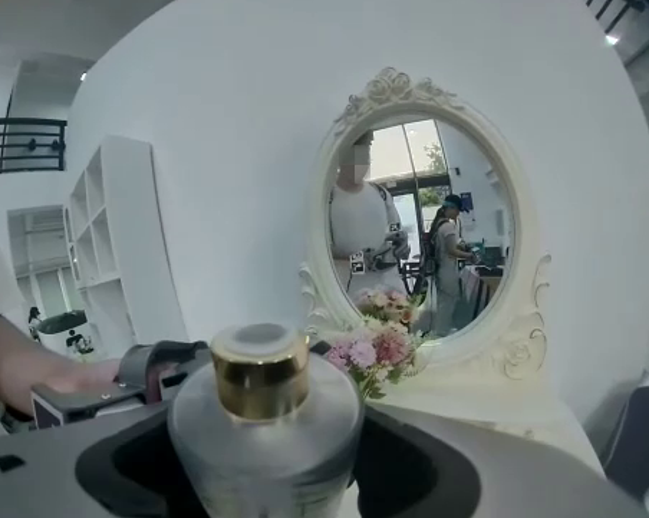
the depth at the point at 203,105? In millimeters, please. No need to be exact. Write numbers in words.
Six hundred seventy-nine millimetres
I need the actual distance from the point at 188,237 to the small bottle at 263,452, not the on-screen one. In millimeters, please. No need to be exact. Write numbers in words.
Nine hundred thirty millimetres
